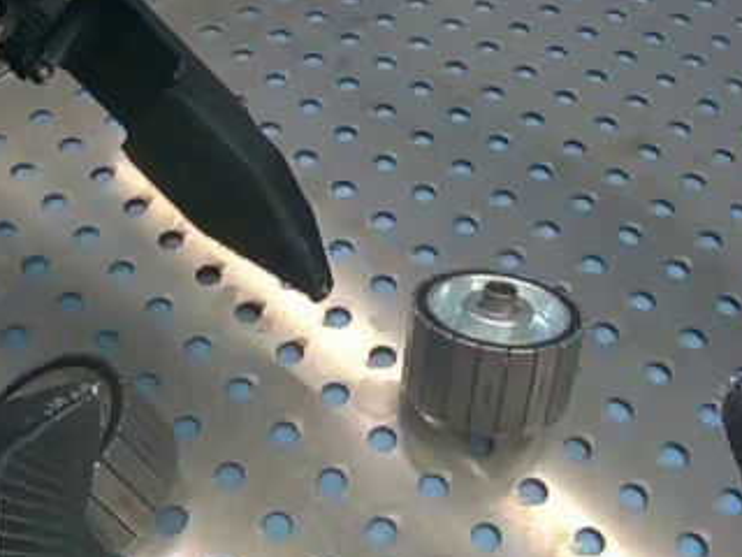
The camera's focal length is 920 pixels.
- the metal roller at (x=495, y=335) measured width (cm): 3.6
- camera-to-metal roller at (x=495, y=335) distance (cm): 19.4
